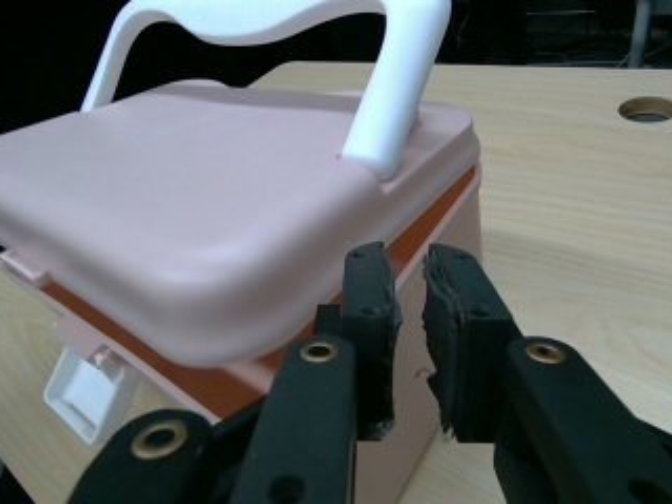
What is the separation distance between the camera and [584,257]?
30.3cm

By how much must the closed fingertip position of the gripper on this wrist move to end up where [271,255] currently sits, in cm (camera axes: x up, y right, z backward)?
(0.8, -3.4, -1.9)

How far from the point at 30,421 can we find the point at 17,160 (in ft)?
0.707

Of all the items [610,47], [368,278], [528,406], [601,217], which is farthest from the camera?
[610,47]

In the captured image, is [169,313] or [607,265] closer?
[169,313]

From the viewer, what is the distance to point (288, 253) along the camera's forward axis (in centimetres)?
13.4

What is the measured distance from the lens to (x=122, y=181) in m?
0.171

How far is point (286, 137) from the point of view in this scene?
186 mm

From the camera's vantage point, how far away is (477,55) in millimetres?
1919

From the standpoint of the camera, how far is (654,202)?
32.0 cm

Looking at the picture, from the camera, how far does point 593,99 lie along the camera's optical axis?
440 millimetres

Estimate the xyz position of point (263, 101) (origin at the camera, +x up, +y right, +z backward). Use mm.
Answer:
(75, -36, -230)

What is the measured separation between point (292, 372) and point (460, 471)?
0.199 m

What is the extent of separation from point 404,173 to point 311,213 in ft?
0.163

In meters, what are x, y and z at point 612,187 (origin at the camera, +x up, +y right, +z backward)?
(0.050, 0.217, -0.343)

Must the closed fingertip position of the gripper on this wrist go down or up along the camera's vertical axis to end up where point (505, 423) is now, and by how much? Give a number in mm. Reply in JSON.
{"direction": "down", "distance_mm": 19}

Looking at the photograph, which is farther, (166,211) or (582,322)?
(582,322)

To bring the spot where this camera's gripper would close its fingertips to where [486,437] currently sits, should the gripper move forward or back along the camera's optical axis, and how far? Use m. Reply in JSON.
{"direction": "back", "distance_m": 0.034}

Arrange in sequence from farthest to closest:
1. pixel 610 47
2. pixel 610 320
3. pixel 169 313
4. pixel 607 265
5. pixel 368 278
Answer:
pixel 610 47, pixel 607 265, pixel 610 320, pixel 169 313, pixel 368 278

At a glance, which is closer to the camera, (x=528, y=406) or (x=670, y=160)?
(x=528, y=406)

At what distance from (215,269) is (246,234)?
0.014 m

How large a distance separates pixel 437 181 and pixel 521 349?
122 millimetres

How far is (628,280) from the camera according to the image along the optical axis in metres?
0.279

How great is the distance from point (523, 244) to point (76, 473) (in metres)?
0.334

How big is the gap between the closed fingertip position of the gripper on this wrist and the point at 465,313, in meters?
0.036

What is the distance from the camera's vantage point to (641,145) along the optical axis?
370mm

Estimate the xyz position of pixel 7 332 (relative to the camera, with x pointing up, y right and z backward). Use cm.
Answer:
(-7.1, -28.9, -41.8)
